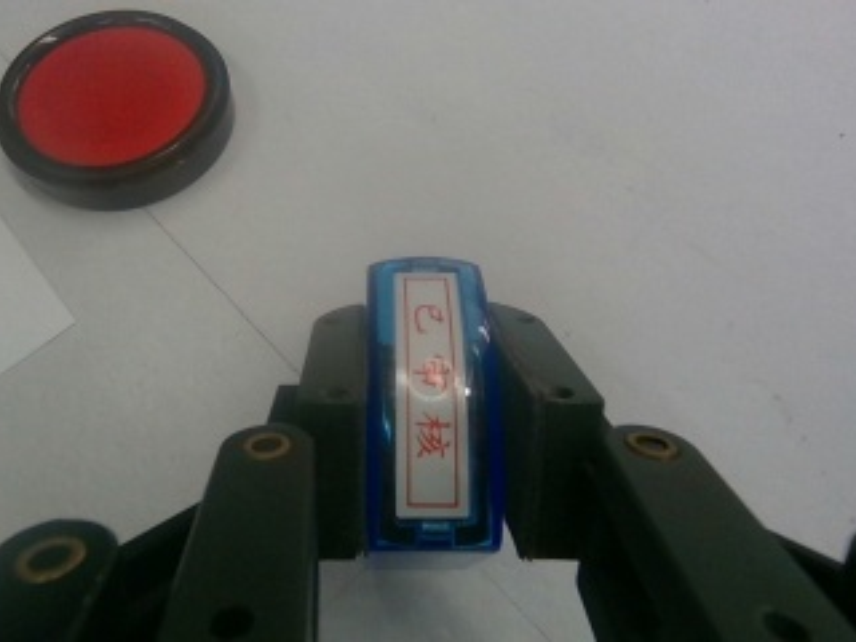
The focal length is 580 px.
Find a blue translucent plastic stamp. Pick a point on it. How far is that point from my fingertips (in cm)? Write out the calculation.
Where the fingertips would meet: pixel (416, 354), depth ≈ 11.2 cm
Blue translucent plastic stamp: pixel (432, 394), depth ≈ 8.7 cm
Ahead = object depth − fingertip depth = 8.7 − 11.2 = -2.5 cm
Right of the fingertips ≈ 0.0 cm
Down from the fingertips ≈ 0.5 cm
Straight-line distance = √(ahead² + right² + down²) = √((-2.5)² + 0.0² + 0.5²) = 2.5 cm
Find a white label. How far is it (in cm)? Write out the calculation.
Location: (432, 429)
Opposite edges: (430, 273), (433, 517)
Span in pixels = √((433 − 430)² + (517 − 273)²) = 244 px
Real span ≈ 3.9 cm
Distance = focal length × real span ÷ span in pixels = 580 × 3.9 ÷ 244 = 9.3 cm
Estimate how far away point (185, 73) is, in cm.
17.5
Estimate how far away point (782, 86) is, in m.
0.192
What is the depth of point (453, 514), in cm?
8.4
